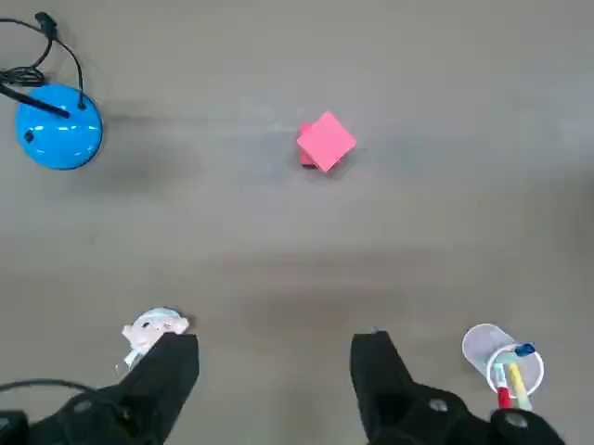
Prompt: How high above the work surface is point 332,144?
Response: Measured up from the work surface, point 332,144 is at 12.2cm.

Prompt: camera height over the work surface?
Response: The camera is 61.9cm above the work surface.

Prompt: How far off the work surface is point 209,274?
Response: Measured up from the work surface, point 209,274 is at 0.0cm.

